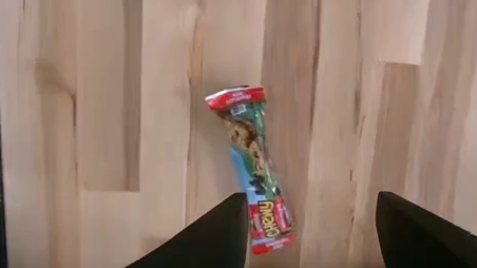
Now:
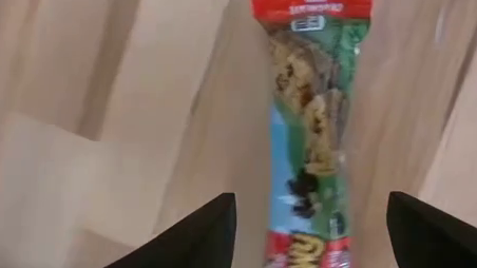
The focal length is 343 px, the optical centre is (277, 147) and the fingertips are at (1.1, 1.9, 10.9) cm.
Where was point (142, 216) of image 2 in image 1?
[177, 221]
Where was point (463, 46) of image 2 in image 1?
[309, 97]
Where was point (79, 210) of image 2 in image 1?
[139, 228]
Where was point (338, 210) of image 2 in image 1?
[275, 186]
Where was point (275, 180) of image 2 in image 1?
[243, 182]
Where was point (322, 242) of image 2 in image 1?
[272, 202]
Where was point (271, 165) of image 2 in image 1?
[239, 175]
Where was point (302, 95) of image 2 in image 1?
[245, 142]
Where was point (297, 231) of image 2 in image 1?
[259, 201]
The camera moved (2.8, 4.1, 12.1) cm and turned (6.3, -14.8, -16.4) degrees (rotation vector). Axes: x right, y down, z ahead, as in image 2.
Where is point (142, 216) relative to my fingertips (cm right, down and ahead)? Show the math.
In image 1: (177, 221)
Lens distortion: small
Without the rotation = (177, 221) rotated by (-6.3, 14.8, 16.4) degrees = (244, 238)
Parallax in x = 244 − 142 = 102 px
Pixels from centre = 244 − 277 = -33 px
Depth = (focal length × move right − pixels from centre × move ahead) / parallax = (343 × 2.8 − (-33) × 12.1) / 102 = (960.4 − (-399.3)) / 102 = 1359.7 / 102 = 13.3 cm
Right of the camera = (x − centre x) × depth / focal length = (142 − 277) × 13.3 / 343 = -5.2 cm
Down from the camera = (y − centre y) × depth / focal length = (216 − 147) × 13.3 / 343 = 2.7 cm
From the fingertips = (right, down, depth) − fingertips = (-5.2, 2.7, 13.3) − (1.1, 1.9, 10.9) = (-6.3, 0.8, 2.4) cm
Between the fingers? no
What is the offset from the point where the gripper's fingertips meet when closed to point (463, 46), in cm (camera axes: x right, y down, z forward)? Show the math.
In image 1: (309, 97)
Lens distortion: small
Without the rotation = (309, 97) rotated by (-6.3, 14.8, 16.4) degrees = (409, 158)
Parallax in y = 158 − 46 = 112 px
Pixels from centre = 158 − 147 = 11 px
Depth = (focal length × move down − pixels from centre × move ahead) / parallax = (343 × 4.1 − 11 × 12.1) / 112 = (1406.3 − 133.1) / 112 = 1273.2 / 112 = 11.4 cm
Right of the camera = (x − centre x) × depth / focal length = (463 − 277) × 11.4 / 343 = 6.2 cm
Down from the camera = (y − centre y) × depth / focal length = (46 − 147) × 11.4 / 343 = -3.4 cm
From the fingertips = (right, down, depth) − fingertips = (6.2, -3.4, 11.4) − (1.1, 1.9, 10.9) = (5.1, -5.3, 0.5) cm
Between the fingers? no
